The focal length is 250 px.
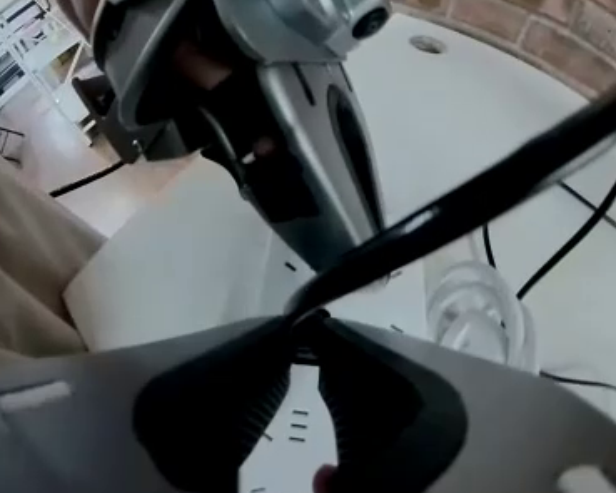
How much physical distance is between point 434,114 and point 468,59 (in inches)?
6.17

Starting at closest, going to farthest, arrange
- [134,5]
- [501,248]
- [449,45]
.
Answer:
[134,5] < [501,248] < [449,45]

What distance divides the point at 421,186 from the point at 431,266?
67 millimetres

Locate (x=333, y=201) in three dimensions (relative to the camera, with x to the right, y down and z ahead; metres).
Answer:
(0.010, -0.017, 0.096)

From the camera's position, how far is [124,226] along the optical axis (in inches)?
7.48

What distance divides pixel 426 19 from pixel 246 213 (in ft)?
1.45

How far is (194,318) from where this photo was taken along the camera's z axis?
165mm

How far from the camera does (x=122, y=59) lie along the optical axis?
2.46 inches

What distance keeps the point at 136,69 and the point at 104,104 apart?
67mm

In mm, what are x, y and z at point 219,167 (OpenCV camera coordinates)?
(-78, -67, 205)

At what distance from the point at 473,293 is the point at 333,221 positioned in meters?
0.11

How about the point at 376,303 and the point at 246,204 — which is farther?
the point at 246,204

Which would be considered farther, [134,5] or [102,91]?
[102,91]

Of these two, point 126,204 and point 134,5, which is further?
point 126,204

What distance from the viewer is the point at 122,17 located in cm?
5.3

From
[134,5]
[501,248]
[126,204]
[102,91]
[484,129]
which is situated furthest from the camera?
[126,204]

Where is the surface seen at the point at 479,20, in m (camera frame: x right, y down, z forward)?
(0.272, -0.333, 0.244)

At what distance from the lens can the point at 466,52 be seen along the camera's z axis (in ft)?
0.85

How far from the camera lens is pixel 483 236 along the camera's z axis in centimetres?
17.1

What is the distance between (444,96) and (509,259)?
0.19 m

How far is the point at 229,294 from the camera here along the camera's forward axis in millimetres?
169

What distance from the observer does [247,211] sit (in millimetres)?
190

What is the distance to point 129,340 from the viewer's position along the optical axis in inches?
6.33
